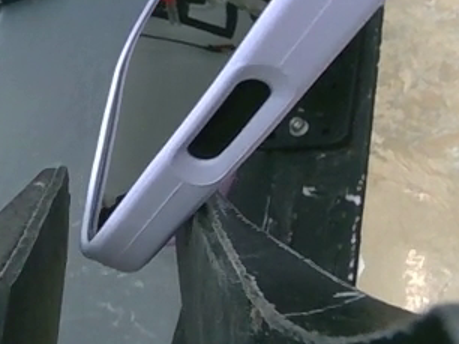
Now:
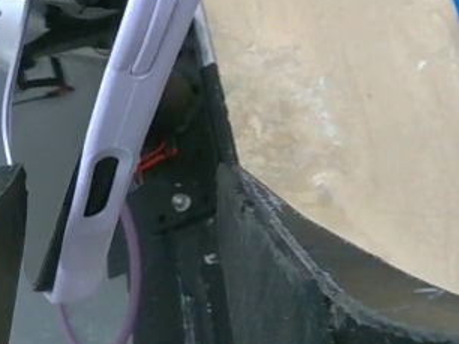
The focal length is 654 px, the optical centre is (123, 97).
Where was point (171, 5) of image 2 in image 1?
moved
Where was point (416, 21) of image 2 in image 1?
out of view
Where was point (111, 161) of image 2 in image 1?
moved
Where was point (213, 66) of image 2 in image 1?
[380, 9]
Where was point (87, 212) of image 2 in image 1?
moved
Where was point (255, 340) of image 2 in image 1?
on the gripper
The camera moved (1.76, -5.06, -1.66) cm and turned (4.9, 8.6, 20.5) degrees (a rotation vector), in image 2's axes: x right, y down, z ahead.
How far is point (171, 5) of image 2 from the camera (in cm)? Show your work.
Match in image 1: it moved, so can't triangulate
Depth by eye ≈ 10.7 cm
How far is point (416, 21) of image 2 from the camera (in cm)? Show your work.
Match in image 1: out of view, so can't triangulate
Depth by eye ≈ 43.5 cm
